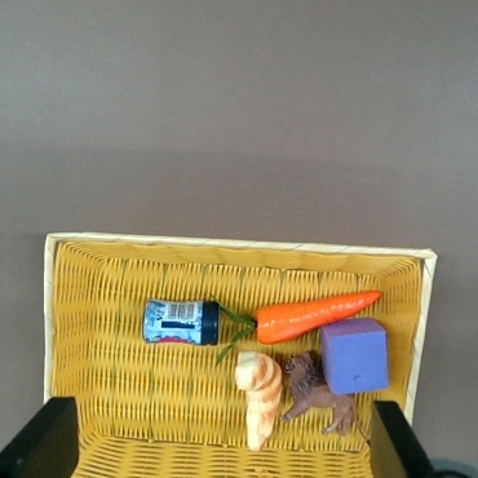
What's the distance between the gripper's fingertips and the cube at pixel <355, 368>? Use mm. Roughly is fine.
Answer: approximately 377 mm
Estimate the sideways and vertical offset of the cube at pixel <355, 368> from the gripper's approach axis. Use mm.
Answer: 110 mm to the right and 124 mm down
